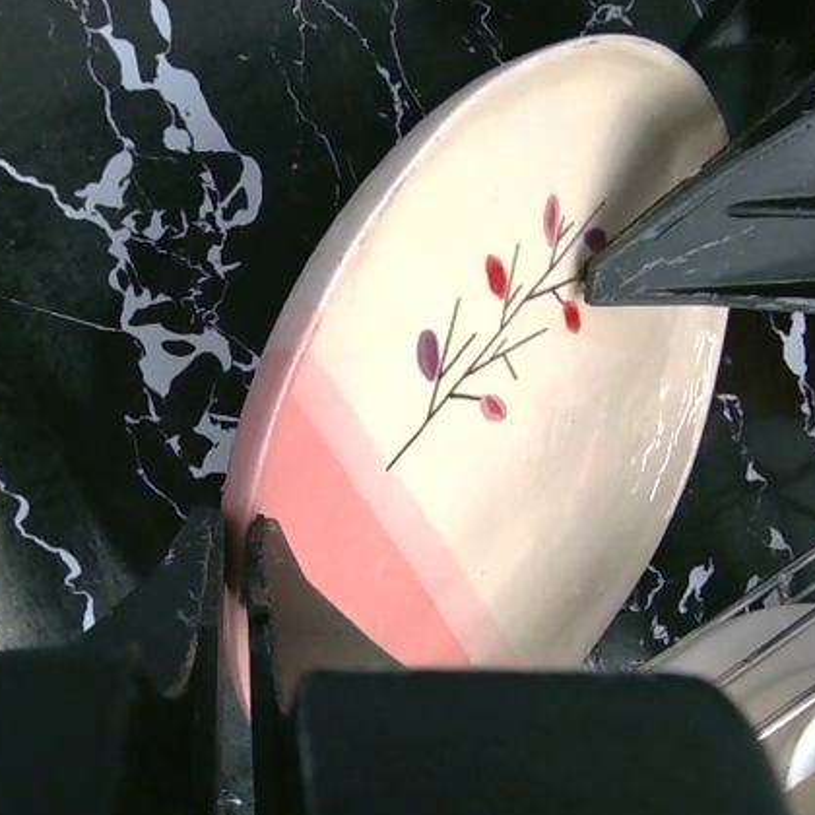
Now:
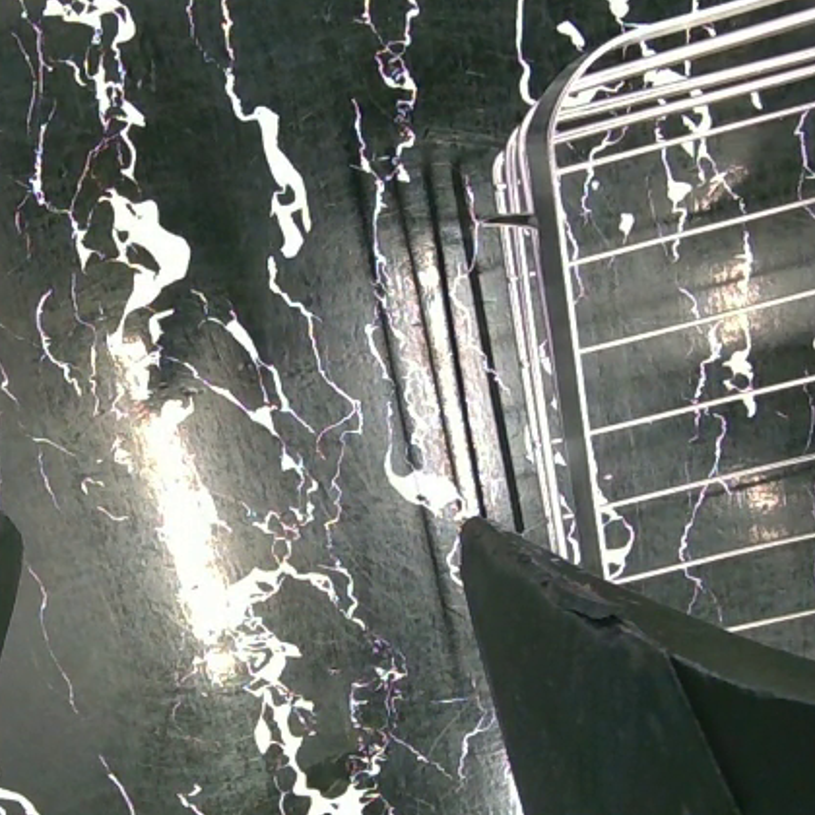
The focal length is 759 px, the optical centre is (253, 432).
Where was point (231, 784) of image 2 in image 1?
out of view
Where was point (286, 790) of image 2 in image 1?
out of view
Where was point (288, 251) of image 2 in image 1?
out of view
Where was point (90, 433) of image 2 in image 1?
out of view
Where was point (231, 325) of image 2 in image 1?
out of view
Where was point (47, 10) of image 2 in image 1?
out of view
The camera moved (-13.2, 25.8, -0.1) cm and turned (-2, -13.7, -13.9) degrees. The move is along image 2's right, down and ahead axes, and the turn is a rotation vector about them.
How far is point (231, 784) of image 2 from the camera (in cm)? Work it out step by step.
In image 1: out of view, so can't triangulate
Depth by eye ≈ 32.7 cm
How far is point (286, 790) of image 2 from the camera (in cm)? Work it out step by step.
In image 1: out of view, so can't triangulate
Depth by eye ≈ 32.8 cm
